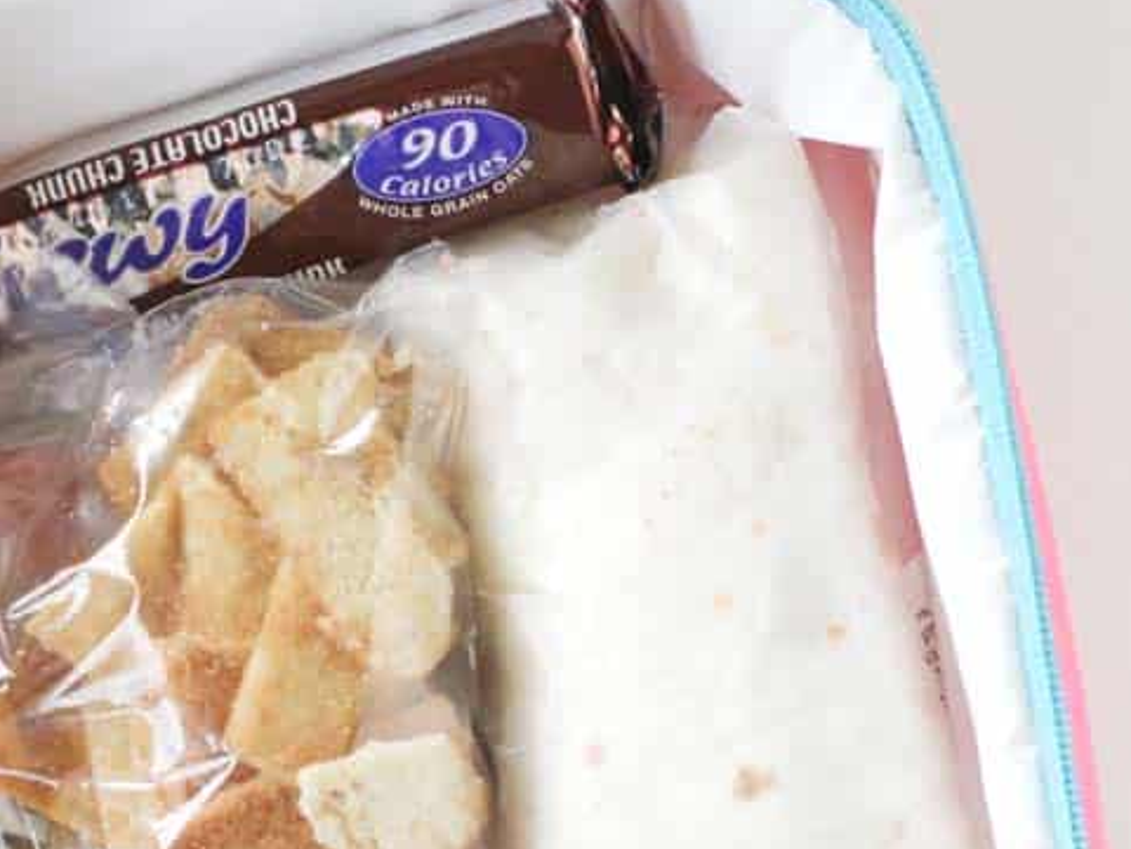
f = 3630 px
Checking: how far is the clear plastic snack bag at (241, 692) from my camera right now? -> 546 mm.
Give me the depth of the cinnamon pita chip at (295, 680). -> About 544 mm.
